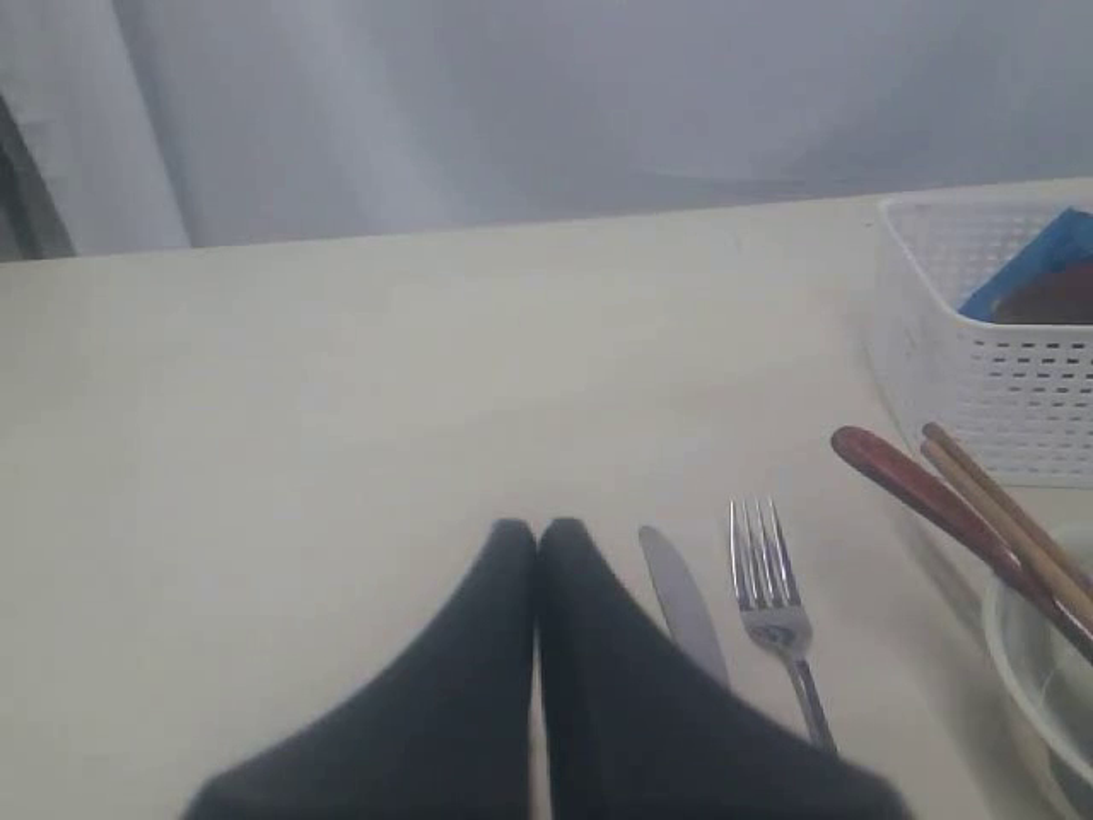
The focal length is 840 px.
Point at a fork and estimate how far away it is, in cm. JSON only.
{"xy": [764, 585], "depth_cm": 35.4}
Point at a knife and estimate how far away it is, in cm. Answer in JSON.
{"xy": [685, 610], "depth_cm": 34.6}
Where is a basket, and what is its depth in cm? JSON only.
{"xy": [1008, 388], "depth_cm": 38.1}
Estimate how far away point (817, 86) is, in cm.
79.5
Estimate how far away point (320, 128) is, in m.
0.752
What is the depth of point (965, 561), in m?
0.365
